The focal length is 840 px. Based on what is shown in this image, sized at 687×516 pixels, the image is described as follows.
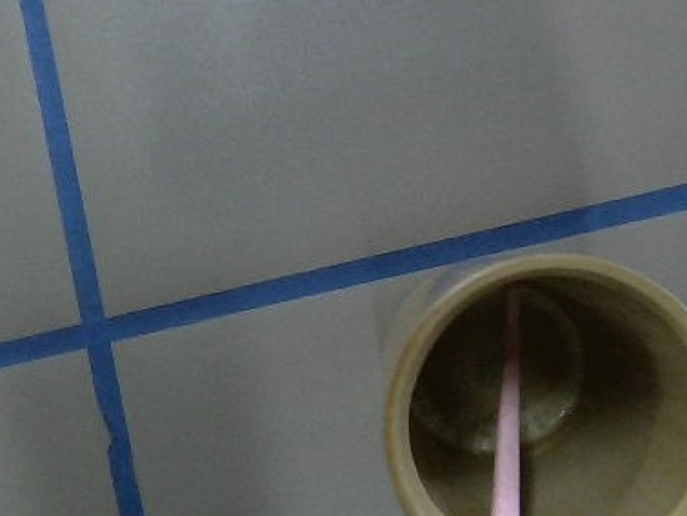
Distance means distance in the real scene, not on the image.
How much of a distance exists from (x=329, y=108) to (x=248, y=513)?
6.39 inches

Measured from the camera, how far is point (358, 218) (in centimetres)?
33.2

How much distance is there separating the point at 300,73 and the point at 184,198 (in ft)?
0.226

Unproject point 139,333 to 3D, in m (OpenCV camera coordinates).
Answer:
(-0.082, 0.030, 0.336)

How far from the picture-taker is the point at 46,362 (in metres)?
0.338

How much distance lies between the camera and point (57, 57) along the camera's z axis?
337 mm

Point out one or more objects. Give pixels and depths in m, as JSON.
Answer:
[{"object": "pink chopstick", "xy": [509, 491], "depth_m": 0.218}, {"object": "tan cup", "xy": [640, 464], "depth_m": 0.237}]

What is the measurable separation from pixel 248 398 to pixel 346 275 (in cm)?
6.2

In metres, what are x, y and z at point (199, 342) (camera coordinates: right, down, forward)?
(-0.057, 0.033, 0.335)

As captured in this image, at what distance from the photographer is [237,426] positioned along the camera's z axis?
335 millimetres

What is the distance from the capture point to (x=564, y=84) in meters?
0.328

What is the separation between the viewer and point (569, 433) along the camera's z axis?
0.295m

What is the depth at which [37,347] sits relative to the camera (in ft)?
1.108

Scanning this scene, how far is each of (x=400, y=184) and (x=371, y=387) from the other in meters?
0.080

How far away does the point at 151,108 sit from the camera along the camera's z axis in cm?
33.5
